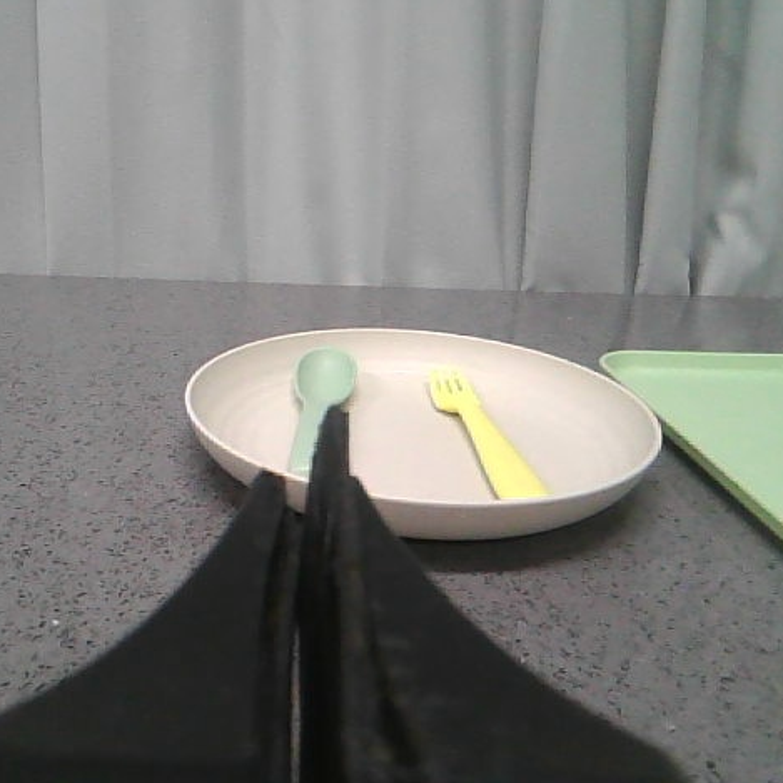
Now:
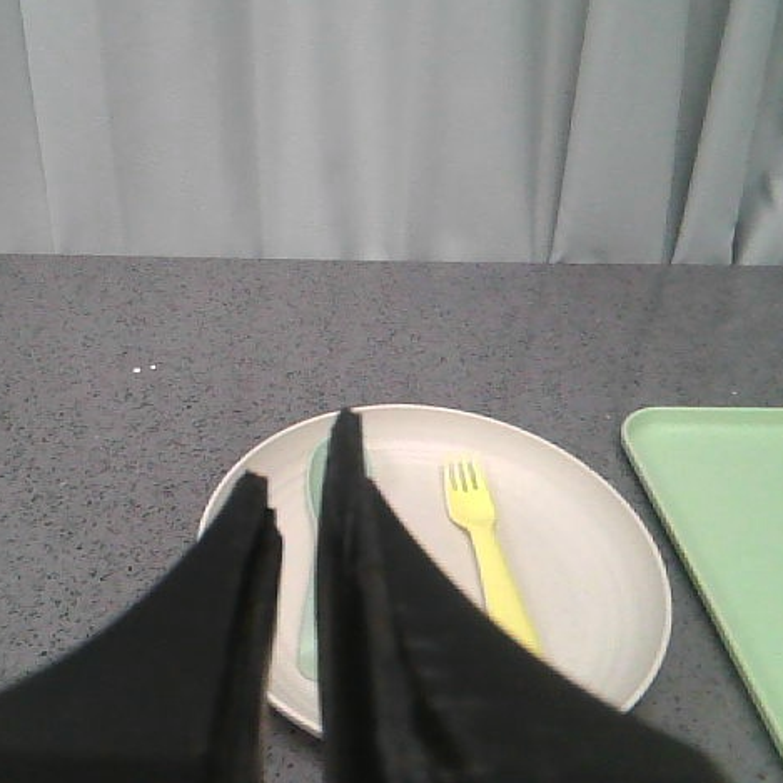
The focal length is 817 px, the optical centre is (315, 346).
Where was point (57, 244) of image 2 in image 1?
[50, 268]
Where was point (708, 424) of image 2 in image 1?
[683, 368]
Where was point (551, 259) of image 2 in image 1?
[522, 287]
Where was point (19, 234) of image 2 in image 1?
[14, 257]
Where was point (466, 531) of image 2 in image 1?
[454, 414]
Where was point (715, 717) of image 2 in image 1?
[718, 531]
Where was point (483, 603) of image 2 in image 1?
[474, 456]
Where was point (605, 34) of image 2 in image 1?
[555, 68]
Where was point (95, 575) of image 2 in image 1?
[79, 446]
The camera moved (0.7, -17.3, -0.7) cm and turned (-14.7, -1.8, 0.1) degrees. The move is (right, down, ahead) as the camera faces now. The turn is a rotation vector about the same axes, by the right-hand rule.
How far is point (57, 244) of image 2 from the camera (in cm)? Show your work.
In image 1: (50, 268)
Lens distortion: small
Corrected for the turn = (50, 268) rotated by (14.7, 1.8, -0.1) degrees = (63, 49)
Shift in y = 49 − 244 = -195 px
Pixels from centre = 49 − 346 = -297 px
Depth = (focal length × move down − pixels from centre × move ahead) ÷ shift = (817 × (-17.3) − (-297) × (-0.7)) ÷ (-195) = (-14134.1 − 207.9) ÷ (-195) = -14342 ÷ (-195) = 73.5 cm
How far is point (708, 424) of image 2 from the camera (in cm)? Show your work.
In image 1: (683, 368)
Lens distortion: small
Corrected for the turn = (683, 368) rotated by (14.7, 1.8, -0.1) degrees = (725, 153)
Shift in y = 153 − 424 = -271 px
Pixels from centre = 153 − 346 = -193 px
Depth = (focal length × move down − pixels from centre × move ahead) ÷ shift = (817 × (-17.3) − (-193) × (-0.7)) ÷ (-271) = (-14134.1 − 135.1) ÷ (-271) = -14269.2 ÷ (-271) = 52.7 cm
